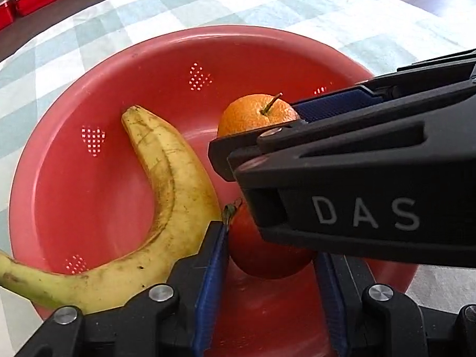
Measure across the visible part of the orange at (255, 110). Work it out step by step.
Physical span: about 3.0 cm
Endpoints: (220, 119), (288, 103)
Span in the image = sqrt((288 - 220)^2 + (119 - 103)^2) = 70 px
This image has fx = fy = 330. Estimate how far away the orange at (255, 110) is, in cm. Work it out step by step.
Distance = focal length * physical span / span in the image = 330 * 3.0 / 70 = 14.1 cm
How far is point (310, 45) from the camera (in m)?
0.179
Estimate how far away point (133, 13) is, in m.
0.312
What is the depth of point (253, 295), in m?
0.140
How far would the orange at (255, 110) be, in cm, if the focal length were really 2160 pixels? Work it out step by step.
Distance = focal length * physical span / span in the image = 2160 * 3.0 / 70 = 92.6 cm
